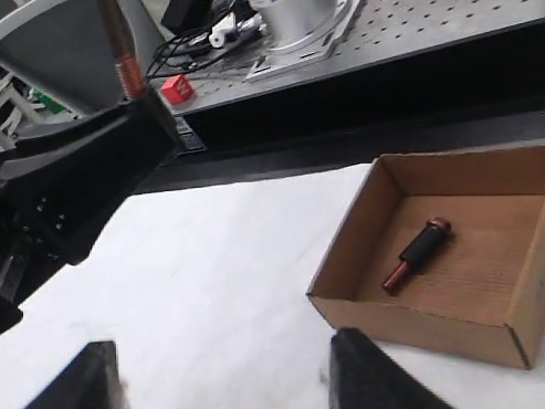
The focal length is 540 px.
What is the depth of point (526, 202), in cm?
43.0
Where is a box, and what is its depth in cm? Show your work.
Location: (479, 302)
Edges: (421, 348), (461, 153)
Apparent size = sqrt((461 - 421)**2 + (348 - 153)**2) = 199 px
True size ~ 16.1 cm
Distance from the camera = focal length * true size / apparent size = 540 * 16.1 / 199 = 43.7 cm
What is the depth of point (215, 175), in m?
0.756
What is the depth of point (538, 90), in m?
0.508
